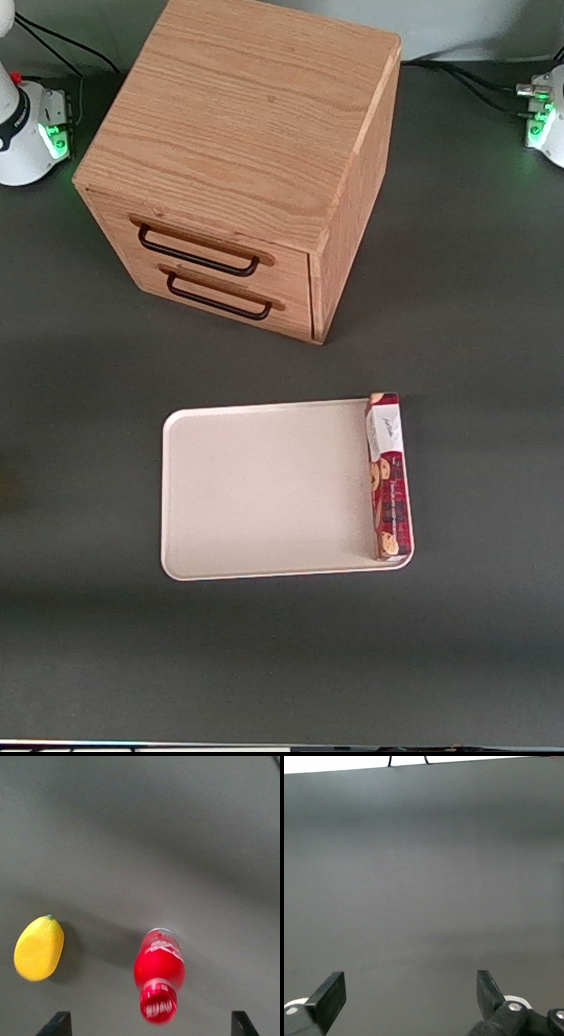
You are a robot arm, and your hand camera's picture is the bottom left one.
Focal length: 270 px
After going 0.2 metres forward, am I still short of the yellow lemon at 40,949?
No.
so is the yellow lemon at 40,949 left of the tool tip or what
Yes.
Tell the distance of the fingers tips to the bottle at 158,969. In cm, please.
Roughly 8.0 centimetres.
